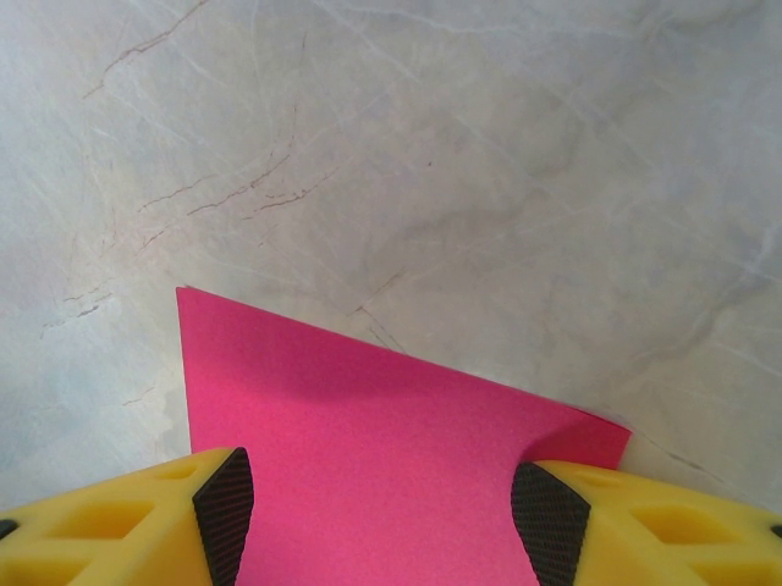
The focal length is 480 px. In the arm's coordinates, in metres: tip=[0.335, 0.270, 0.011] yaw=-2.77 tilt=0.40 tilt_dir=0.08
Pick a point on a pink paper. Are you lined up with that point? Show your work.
Pink paper: pixel (386, 452)
Where the gripper would land: (404, 455)
Gap right in the picture ≈ -0.004 m
Gap up in the picture ≈ 0.001 m
Picture right, in the arm's axes = (cos(yaw), sin(yaw)) = (cos(-2.77), sin(-2.77)) = (-0.932, -0.363)
Picture up, in the arm's axes = (-sin(yaw), cos(yaw)) = (0.363, -0.932)
Move = gap right × picture right + gap up × picture up = -0.004 × (-0.932, -0.363) + 0.001 × (0.363, -0.932) = (0.004, 0.001) m
New position = tip + move = (0.335, 0.270) + (0.004, 0.001) = (0.339, 0.271) m
Length of the move = √(0.004² + 0.001²) = 0.004 m
Lined up (within 0.02 m)? 0.004 < 0.02, so yes
